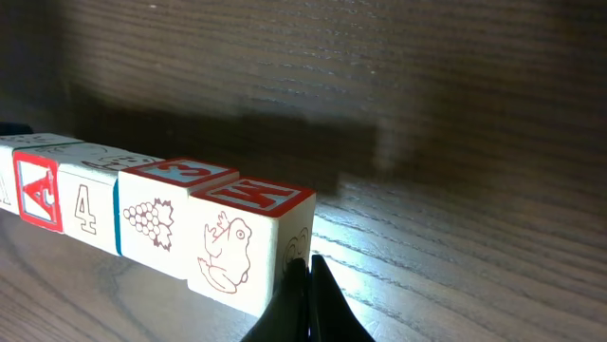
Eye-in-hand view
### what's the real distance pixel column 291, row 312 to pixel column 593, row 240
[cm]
11

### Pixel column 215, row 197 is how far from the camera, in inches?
3

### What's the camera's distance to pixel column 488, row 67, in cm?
11

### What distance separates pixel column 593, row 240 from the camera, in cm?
11

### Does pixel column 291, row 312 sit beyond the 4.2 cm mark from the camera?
Yep

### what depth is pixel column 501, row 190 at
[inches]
4

